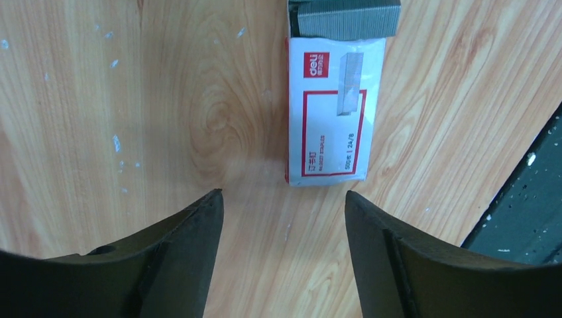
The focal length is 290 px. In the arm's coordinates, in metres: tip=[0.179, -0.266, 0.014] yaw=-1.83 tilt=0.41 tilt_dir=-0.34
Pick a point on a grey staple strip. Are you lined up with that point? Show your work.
Grey staple strip: pixel (340, 20)
Spot straight below the gripper: (283, 188)
Offset right in the picture ~ 0.019 m
Offset up in the picture ~ 0.083 m
Picture right, in the arm's axes = (cos(yaw), sin(yaw)) = (cos(-1.83), sin(-1.83)) = (-0.256, -0.967)
Picture up, in the arm's axes = (-sin(yaw), cos(yaw)) = (0.967, -0.256)
Move = offset right * picture right + offset up * picture up = 0.019 * (-0.256, -0.967) + 0.083 * (0.967, -0.256) = (0.075, -0.040) m
New position = tip + move = (0.179, -0.266) + (0.075, -0.040) = (0.254, -0.306) m
Length of the move = sqrt(0.075**2 + (-0.040)**2) = 0.085 m
Lined up (within 0.02 m)? 0.085 >= 0.02, so no
